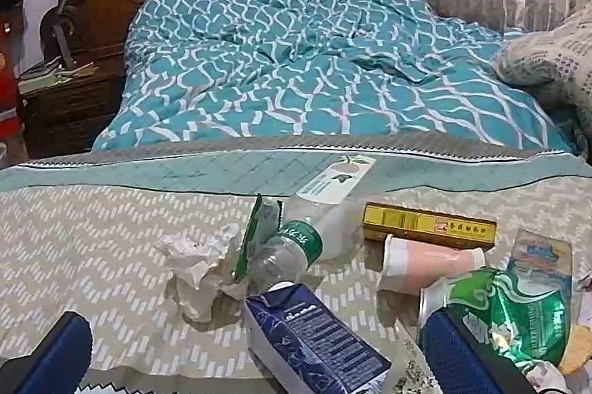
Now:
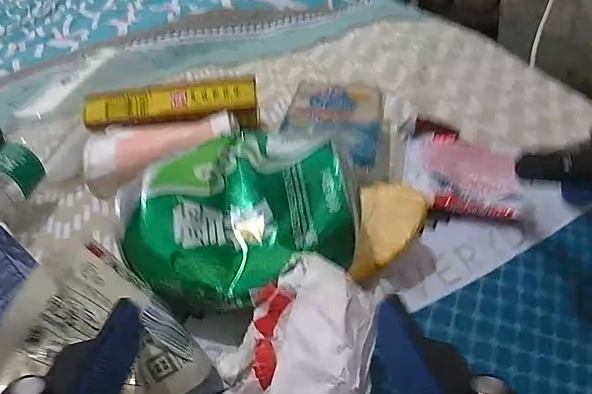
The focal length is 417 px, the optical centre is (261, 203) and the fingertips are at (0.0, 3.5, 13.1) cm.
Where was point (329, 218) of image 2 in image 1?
[554, 341]
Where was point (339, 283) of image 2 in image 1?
[561, 381]
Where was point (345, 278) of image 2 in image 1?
[563, 379]
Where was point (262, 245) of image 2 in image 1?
[511, 350]
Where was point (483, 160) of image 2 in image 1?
out of view
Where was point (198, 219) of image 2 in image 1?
[475, 326]
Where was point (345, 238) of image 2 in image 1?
[559, 355]
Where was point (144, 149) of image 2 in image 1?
[429, 264]
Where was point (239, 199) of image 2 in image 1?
[500, 317]
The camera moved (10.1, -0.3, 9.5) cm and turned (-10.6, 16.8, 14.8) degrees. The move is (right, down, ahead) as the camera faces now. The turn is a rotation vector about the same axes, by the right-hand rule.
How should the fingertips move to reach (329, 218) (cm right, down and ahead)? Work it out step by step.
In image 1: (554, 341)
Lens distortion: too large to triangulate
Estimated depth ≈ 16.6 cm
Right of the camera = (x − centre x) × depth ÷ focal length = (329 − 261) × 16.6 ÷ 417 = 2.7 cm
Down from the camera = (y − centre y) × depth ÷ focal length = (218 − 203) × 16.6 ÷ 417 = 0.6 cm
From the fingertips = (right, down, depth) − fingertips = (2.7, 0.6, 16.6) − (0.0, 3.5, 13.1) = (2.7, -2.9, 3.5) cm
Between the fingers? no
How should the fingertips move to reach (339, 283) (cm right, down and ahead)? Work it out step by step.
In image 1: (561, 381)
Lens distortion: too large to triangulate
Estimated depth ≈ 13.6 cm
Right of the camera = (x − centre x) × depth ÷ focal length = (339 − 261) × 13.6 ÷ 417 = 2.5 cm
Down from the camera = (y − centre y) × depth ÷ focal length = (283 − 203) × 13.6 ÷ 417 = 2.6 cm
From the fingertips = (right, down, depth) − fingertips = (2.5, 2.6, 13.6) − (0.0, 3.5, 13.1) = (2.5, -0.9, 0.5) cm
Between the fingers? maybe
